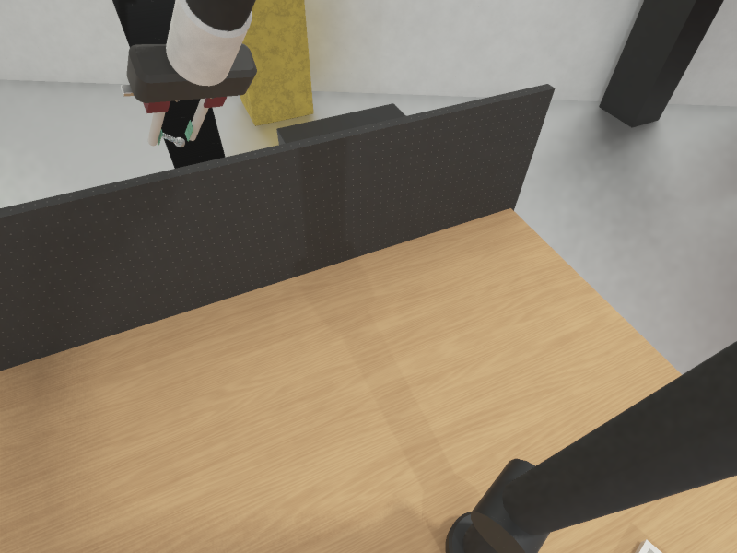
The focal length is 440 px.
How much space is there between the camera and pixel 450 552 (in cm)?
53.4

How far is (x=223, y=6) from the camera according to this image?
0.997ft

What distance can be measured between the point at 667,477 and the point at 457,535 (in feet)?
1.275

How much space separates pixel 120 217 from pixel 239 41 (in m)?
0.384

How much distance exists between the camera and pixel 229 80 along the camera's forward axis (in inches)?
16.28

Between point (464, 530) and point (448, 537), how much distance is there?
0.023 meters

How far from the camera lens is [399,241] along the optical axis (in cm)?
92.3

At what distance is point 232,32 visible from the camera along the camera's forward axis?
33.2 centimetres

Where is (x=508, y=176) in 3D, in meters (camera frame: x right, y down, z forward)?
(0.291, -0.208, 0.925)

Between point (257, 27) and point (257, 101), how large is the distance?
0.418m

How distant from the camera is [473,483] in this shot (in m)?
0.616

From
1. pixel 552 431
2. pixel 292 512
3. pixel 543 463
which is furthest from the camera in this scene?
pixel 552 431

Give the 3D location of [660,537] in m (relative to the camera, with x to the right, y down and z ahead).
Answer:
(0.379, 0.338, 0.575)

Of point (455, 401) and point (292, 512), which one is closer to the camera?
point (292, 512)

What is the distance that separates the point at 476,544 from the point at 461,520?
0.245 feet

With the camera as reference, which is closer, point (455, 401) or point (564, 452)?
point (564, 452)

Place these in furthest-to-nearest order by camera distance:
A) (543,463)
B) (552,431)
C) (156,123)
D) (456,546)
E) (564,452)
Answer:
1. (552,431)
2. (456,546)
3. (156,123)
4. (543,463)
5. (564,452)

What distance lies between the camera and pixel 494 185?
927mm

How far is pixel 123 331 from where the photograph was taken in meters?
0.773

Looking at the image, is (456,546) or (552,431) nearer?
(456,546)

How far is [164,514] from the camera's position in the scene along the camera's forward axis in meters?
0.584

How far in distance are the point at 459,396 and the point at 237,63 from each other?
1.811 ft

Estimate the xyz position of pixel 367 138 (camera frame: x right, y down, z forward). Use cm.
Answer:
(-0.2, -21.9, 70.7)
